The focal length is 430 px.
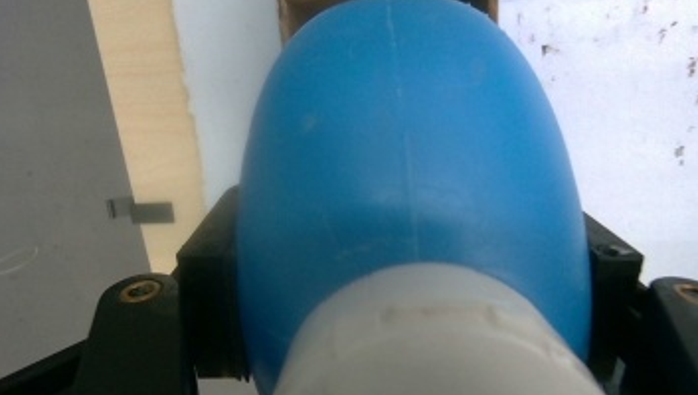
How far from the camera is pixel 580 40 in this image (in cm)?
34.3

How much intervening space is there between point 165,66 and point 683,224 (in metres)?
0.479

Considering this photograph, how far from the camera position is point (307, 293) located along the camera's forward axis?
0.071 m

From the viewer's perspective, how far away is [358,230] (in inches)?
2.73

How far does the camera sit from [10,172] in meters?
1.110

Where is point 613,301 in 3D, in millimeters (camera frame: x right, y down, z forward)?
(49, 19, 80)

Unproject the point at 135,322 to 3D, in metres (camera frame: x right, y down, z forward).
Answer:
(-0.033, 0.020, 0.067)

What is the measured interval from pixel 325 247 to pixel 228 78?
1.130ft

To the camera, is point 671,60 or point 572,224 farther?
point 671,60

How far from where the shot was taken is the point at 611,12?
0.336m

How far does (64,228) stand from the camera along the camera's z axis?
44.69 inches

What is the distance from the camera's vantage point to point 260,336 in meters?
0.076

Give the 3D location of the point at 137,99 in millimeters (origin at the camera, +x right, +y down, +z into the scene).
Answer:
(-197, -91, 397)

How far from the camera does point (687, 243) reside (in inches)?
14.87

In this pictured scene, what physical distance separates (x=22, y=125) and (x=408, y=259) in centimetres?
132.4

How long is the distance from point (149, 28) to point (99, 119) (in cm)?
80.6

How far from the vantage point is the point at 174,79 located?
38.7 centimetres

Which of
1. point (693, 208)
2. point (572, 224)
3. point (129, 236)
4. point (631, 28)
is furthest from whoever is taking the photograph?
point (129, 236)

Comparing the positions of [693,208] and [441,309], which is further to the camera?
[693,208]

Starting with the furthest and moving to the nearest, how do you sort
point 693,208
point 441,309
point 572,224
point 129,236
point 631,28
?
point 129,236 → point 693,208 → point 631,28 → point 572,224 → point 441,309

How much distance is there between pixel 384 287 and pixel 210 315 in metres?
0.037

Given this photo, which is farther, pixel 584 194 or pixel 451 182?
pixel 584 194
